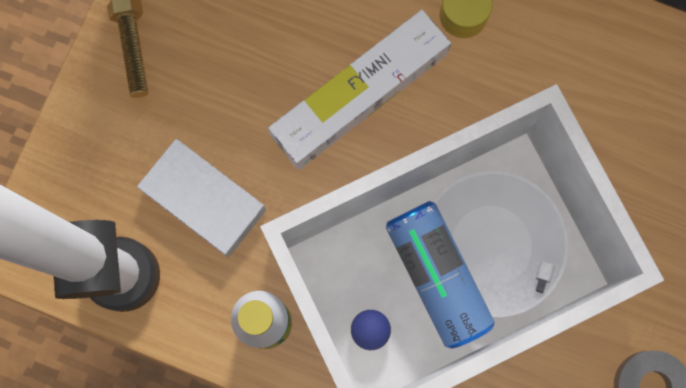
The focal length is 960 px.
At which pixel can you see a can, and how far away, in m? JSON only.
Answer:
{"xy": [440, 276], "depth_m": 0.882}

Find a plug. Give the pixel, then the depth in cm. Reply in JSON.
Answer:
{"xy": [544, 276], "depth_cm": 93.3}

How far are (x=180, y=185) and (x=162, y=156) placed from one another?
35 mm

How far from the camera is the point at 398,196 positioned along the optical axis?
97.6 cm

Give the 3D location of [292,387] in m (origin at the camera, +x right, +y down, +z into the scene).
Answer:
(-0.050, 0.192, 0.945)

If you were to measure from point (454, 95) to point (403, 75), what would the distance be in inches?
2.71

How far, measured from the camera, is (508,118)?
0.870 meters

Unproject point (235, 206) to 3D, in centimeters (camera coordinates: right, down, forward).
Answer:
(-10.7, 1.2, 94.5)

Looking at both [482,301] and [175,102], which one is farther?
[175,102]

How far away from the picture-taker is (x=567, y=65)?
3.293 feet

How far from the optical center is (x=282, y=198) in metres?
0.979

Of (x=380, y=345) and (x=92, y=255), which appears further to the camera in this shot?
(x=380, y=345)

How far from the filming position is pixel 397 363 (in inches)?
37.27

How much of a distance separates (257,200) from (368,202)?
0.124 metres

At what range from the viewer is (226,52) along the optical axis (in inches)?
39.61

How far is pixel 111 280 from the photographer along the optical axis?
800 millimetres

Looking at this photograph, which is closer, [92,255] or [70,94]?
[92,255]

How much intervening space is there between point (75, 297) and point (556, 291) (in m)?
0.465

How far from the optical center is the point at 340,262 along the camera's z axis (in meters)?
0.964
